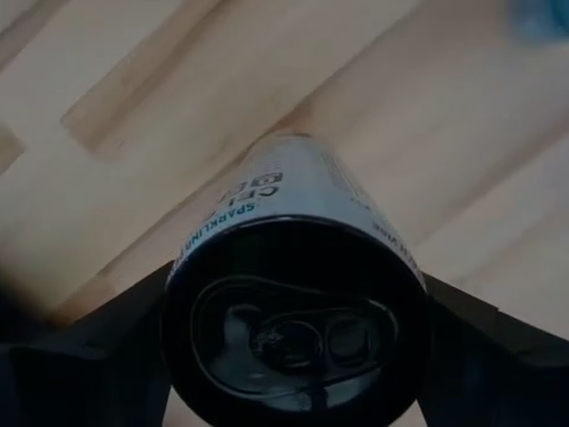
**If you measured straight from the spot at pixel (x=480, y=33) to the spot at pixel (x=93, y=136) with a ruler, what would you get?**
26.7 centimeters.

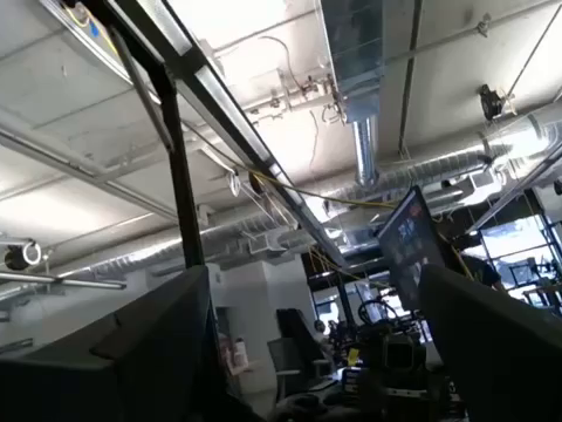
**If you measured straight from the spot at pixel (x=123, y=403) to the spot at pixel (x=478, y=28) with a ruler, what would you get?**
364.6 centimeters.

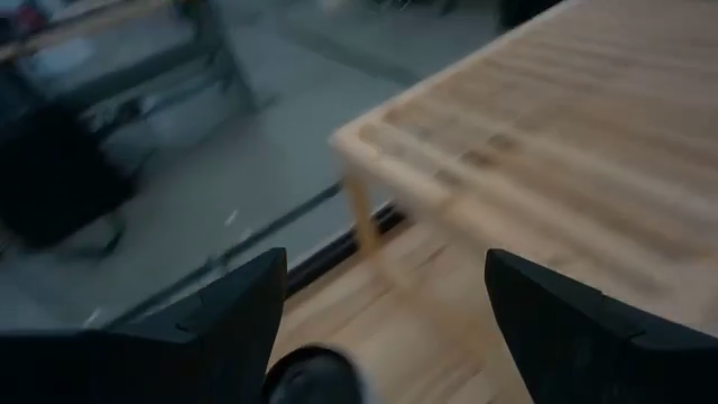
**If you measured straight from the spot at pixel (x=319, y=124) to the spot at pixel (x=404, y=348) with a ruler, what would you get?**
208.6 centimeters.

